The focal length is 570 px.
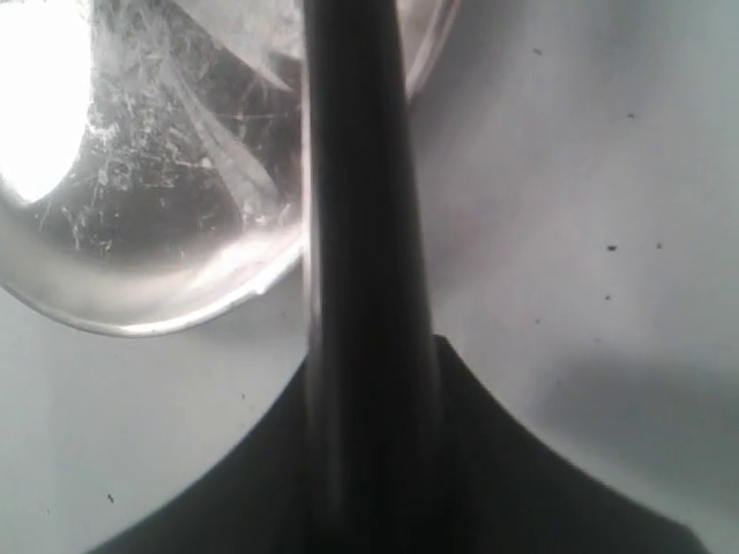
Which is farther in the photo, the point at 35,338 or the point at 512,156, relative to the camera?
the point at 35,338

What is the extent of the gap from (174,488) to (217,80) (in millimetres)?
139

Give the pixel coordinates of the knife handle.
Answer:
[359,266]

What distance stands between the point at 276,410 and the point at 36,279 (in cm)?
14.2

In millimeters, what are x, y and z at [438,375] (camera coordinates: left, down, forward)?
(-13, 23, 104)

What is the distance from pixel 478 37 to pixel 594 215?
0.158 ft

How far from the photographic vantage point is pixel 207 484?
0.076 m

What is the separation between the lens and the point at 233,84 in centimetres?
16.4

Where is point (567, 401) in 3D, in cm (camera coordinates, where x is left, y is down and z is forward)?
(-4.5, 3.4, 12.9)

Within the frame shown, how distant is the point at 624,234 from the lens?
0.120 meters

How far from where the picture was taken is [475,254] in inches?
5.39

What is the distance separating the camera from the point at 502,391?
13.7 centimetres

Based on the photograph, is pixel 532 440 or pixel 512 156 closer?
pixel 532 440

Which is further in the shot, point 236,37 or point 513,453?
point 236,37

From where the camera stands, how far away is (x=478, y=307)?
5.42 inches

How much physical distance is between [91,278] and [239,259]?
6.0cm

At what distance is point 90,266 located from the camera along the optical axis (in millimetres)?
191

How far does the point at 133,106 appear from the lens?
0.596 ft
